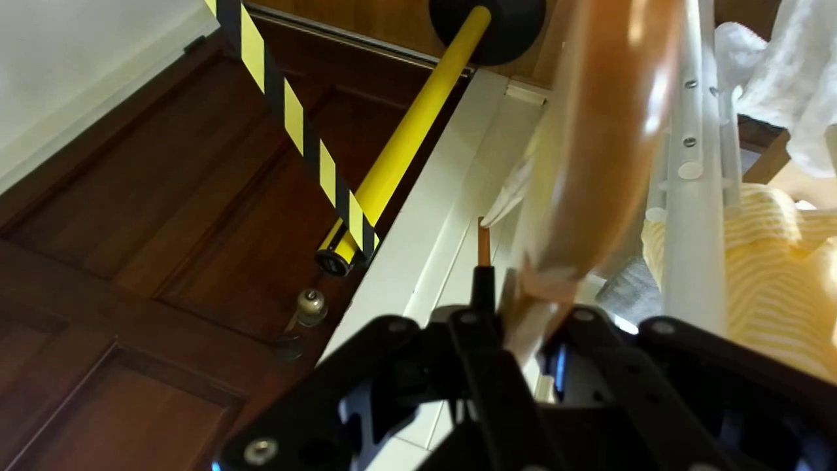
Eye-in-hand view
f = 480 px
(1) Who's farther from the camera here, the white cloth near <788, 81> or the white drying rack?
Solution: white cloth
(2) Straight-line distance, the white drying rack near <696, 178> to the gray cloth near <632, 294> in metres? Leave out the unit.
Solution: 0.688
